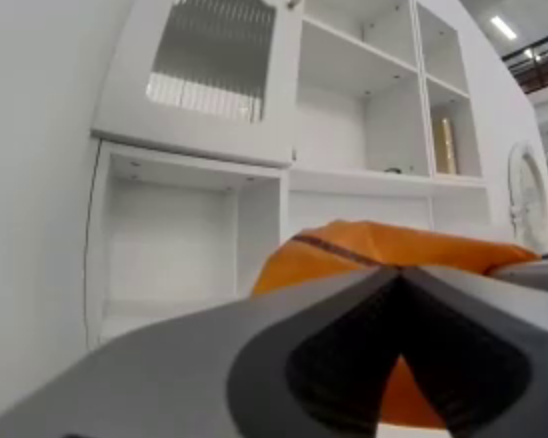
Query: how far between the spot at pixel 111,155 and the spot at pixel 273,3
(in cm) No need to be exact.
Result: 39 centimeters
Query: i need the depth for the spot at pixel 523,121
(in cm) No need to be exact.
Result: 161 centimeters
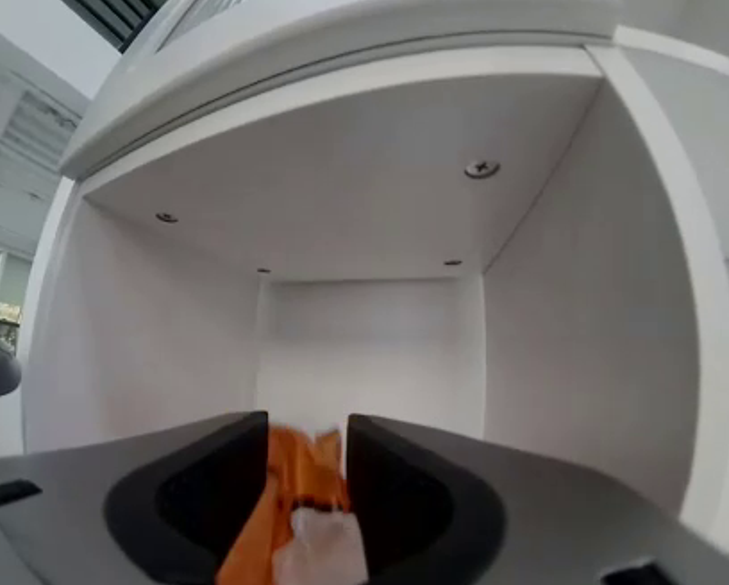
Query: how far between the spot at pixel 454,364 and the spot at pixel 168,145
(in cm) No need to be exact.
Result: 26 centimeters
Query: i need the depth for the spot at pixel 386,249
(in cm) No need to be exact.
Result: 20 centimeters
